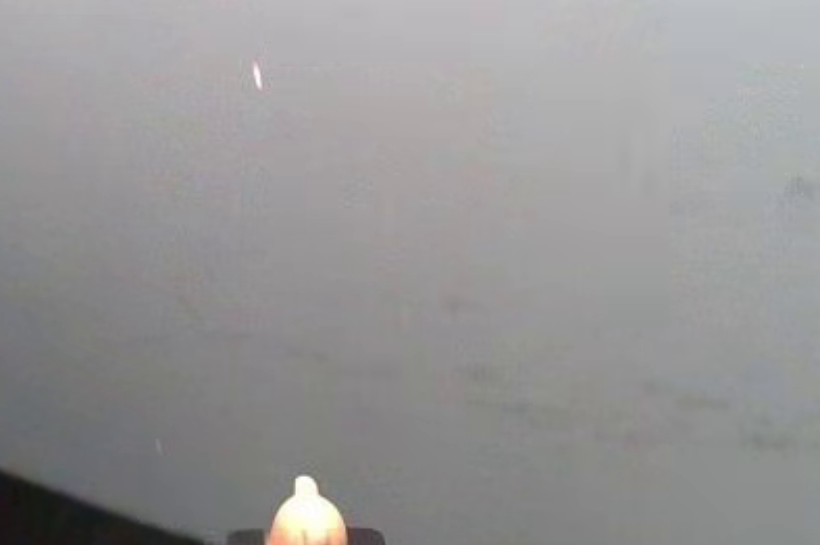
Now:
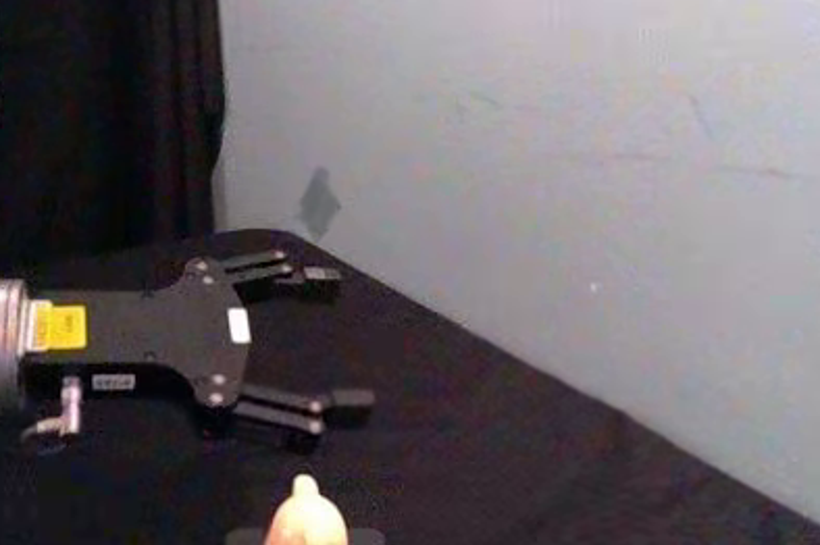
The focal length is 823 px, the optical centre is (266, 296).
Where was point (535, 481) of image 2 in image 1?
out of view
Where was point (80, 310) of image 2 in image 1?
out of view
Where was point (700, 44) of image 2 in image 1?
[170, 252]
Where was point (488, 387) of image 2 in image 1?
out of view
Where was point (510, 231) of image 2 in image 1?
[92, 410]
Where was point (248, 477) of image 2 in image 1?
out of view
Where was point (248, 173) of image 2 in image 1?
out of view
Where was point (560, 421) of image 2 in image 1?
out of view
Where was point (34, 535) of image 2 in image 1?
out of view
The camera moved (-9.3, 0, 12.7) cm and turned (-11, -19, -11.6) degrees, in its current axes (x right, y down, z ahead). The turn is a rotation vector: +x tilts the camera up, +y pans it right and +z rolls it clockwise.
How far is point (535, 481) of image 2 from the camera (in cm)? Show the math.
Same point in image 1: out of view, so can't triangulate
Depth by eye ~ 47.6 cm
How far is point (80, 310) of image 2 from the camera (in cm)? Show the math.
Same point in image 1: out of view, so can't triangulate
Depth by eye ~ 35.8 cm
